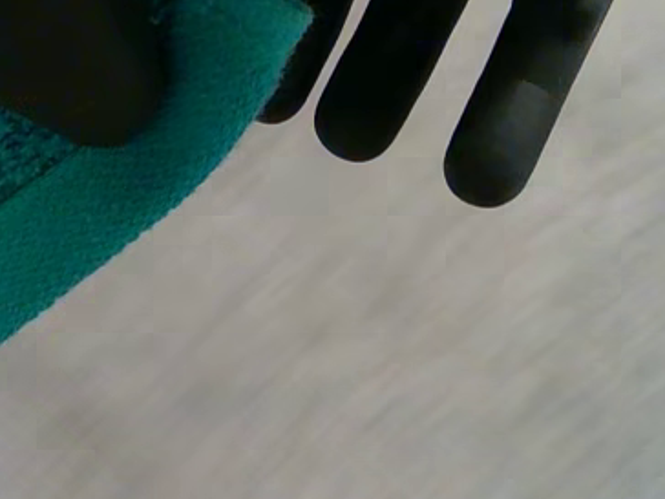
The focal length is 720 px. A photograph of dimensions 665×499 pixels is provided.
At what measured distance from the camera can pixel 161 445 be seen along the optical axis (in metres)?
0.545

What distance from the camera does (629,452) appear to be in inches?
21.20

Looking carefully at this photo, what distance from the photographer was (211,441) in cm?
54.5

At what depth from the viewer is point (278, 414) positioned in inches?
21.35

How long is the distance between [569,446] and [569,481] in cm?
2.4

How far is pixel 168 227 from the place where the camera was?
1.749 feet

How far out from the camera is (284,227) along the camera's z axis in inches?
20.97

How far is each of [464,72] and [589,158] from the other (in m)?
0.105

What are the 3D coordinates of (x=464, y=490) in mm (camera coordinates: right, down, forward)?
(93, 171, 544)

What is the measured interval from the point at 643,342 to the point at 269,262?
0.881 ft

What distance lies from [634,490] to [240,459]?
0.279 m

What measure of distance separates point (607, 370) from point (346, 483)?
20.2 centimetres

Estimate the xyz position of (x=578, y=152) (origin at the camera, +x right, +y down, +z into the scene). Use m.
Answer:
(0.171, -0.069, 0.516)

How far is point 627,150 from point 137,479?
0.427m

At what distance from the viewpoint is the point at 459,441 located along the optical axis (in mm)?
541

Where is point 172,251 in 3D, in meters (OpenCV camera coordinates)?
(-0.120, 0.001, 0.534)

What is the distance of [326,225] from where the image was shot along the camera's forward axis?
20.96 inches

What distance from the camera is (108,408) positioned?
1.775 feet
